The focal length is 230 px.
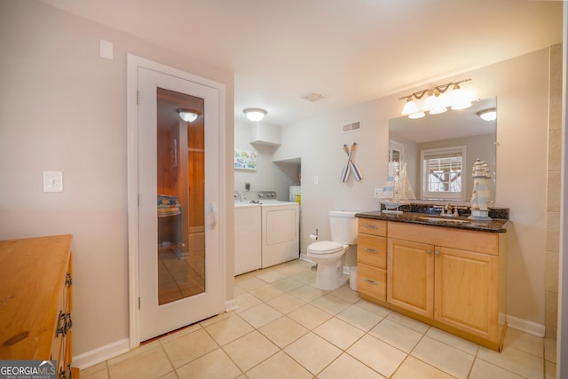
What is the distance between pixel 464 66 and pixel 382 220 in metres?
1.56

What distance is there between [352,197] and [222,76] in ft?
6.80

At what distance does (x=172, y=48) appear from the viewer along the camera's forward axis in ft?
5.98

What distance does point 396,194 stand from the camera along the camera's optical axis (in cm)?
245

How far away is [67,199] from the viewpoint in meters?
1.45

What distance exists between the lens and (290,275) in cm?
299

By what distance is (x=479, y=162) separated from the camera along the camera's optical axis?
202 centimetres

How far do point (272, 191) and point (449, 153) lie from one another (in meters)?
2.67

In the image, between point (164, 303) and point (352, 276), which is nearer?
point (164, 303)

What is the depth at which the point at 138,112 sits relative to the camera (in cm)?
168

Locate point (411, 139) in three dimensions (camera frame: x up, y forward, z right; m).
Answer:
(0.55, 2.53, 1.41)

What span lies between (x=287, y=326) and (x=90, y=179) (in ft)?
5.99

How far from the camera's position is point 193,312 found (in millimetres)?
1942

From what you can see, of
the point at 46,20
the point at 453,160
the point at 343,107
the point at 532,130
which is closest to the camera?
the point at 46,20

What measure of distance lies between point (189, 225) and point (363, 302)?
6.09 ft

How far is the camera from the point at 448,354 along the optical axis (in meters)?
1.60

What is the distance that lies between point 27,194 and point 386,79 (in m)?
2.93

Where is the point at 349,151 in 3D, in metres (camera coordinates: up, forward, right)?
(0.51, 3.04, 0.86)

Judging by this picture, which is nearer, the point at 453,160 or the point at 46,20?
the point at 46,20

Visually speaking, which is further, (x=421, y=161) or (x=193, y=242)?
(x=421, y=161)

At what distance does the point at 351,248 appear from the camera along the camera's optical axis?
2.98m

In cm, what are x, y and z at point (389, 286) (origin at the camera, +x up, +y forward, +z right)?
(-90, 213, 98)

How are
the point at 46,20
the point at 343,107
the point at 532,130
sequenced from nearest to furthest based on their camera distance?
the point at 46,20 < the point at 532,130 < the point at 343,107
